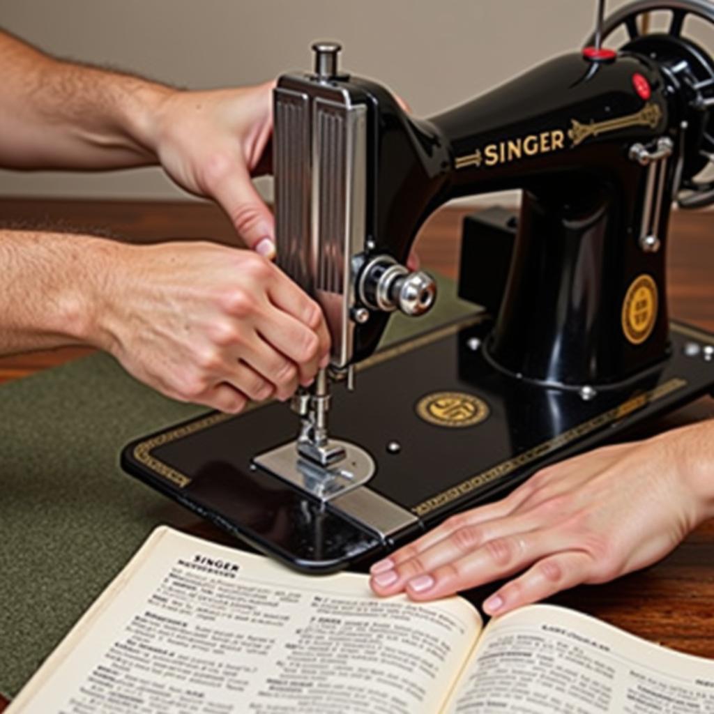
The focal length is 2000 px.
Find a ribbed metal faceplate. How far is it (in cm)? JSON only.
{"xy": [321, 199], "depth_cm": 87.0}
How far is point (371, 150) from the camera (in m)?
0.865
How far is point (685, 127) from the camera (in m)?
1.034
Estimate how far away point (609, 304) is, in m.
1.039
